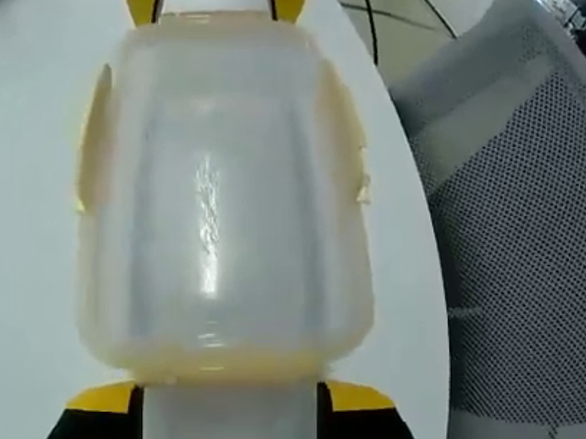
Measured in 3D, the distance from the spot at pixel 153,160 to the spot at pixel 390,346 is 20 centimetres.
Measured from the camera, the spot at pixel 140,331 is 15 centimetres away.
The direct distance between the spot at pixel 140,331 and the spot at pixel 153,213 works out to 7 centimetres.
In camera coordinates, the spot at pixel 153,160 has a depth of 18 centimetres.
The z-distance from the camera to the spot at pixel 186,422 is 14 centimetres.
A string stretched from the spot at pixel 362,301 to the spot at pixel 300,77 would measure 18 centimetres.
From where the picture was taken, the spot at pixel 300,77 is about 23 centimetres away.
